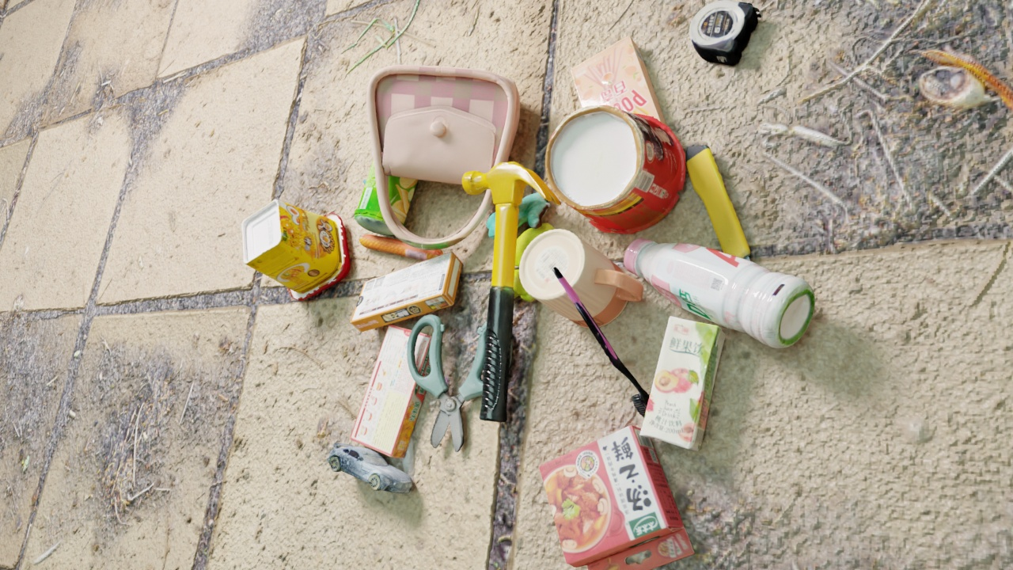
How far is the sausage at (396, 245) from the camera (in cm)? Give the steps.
Edge pixels: (360, 238), (439, 255)
Actual span: about 11.2 cm
Span in the image = sqrt((439 - 360)^2 + (255 - 238)^2) = 81 px
Focal length: about 730 px
Depth = focal length * actual span / span in the image = 730 * 11.2 / 81 = 100.9 cm
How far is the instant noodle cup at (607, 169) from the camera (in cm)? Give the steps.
Edge pixels: (545, 167), (686, 167)
Actual span: about 15.1 cm
Span in the image = 686 - 545 = 141 px
Depth = focal length * actual span / span in the image = 730 * 15.1 / 141 = 78.2 cm
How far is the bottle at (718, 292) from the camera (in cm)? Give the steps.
Edge pixels: (624, 255), (811, 320)
Actual span: about 19.5 cm
Span in the image = sqrt((811 - 624)^2 + (320 - 255)^2) = 198 px
Depth = focal length * actual span / span in the image = 730 * 19.5 / 198 = 71.9 cm
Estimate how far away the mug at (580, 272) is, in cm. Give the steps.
Edge pixels: (527, 245), (620, 313)
Actual span: about 12.3 cm
Span in the image = sqrt((620 - 527)^2 + (313 - 245)^2) = 115 px
Depth = focal length * actual span / span in the image = 730 * 12.3 / 115 = 78.1 cm
